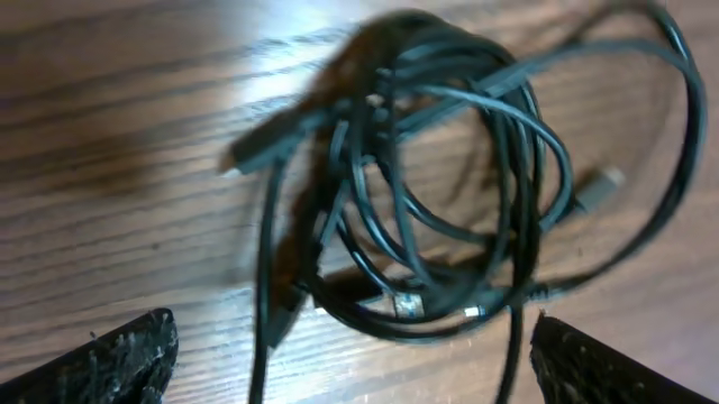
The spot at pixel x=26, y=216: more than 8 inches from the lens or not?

no

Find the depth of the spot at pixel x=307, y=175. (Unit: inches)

5.4 inches

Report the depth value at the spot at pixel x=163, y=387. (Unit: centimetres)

9.1 centimetres

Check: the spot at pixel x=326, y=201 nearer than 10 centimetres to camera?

no

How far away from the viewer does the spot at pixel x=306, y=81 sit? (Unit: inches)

4.9 inches

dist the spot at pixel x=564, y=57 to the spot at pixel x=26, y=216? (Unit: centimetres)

20.6 centimetres

